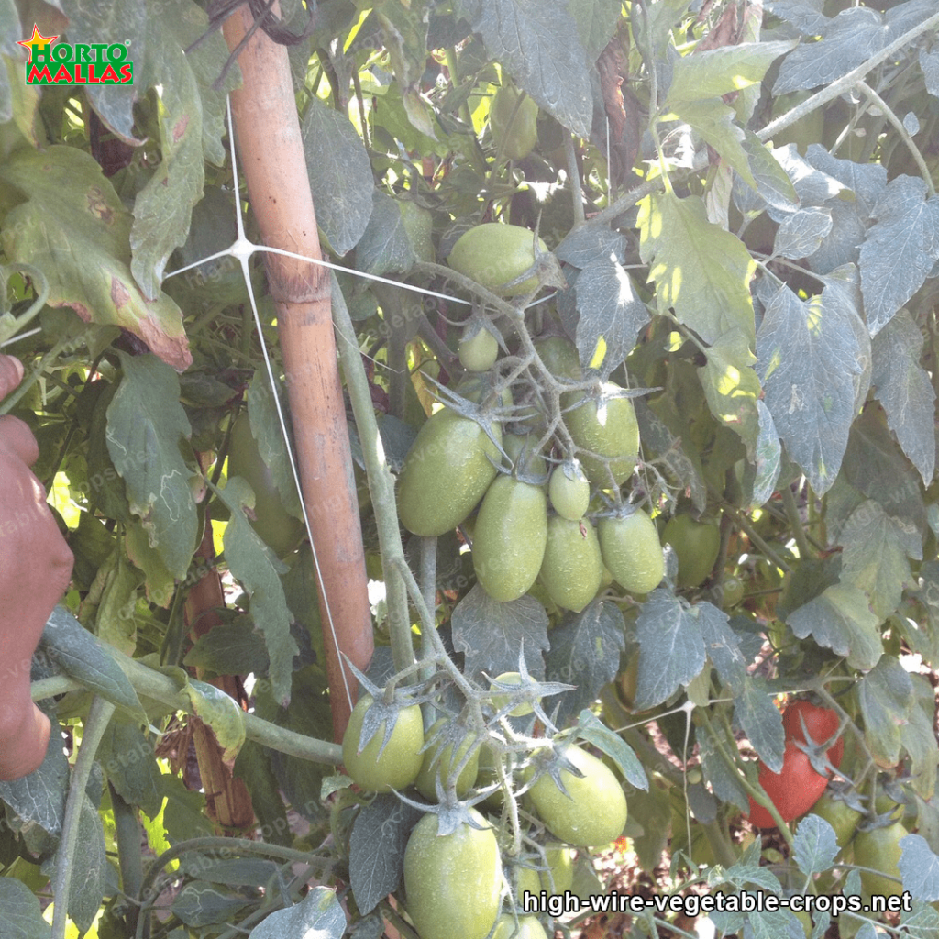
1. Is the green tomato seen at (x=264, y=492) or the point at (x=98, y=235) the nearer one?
point at (x=98, y=235)
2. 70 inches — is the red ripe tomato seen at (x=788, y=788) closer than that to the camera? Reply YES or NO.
YES
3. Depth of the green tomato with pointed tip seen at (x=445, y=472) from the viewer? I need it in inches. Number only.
28.8
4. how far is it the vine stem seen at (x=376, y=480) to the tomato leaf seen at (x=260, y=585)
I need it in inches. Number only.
3.2
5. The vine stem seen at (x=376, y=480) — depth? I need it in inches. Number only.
28.0
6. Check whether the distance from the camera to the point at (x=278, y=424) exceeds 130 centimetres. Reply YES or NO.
NO
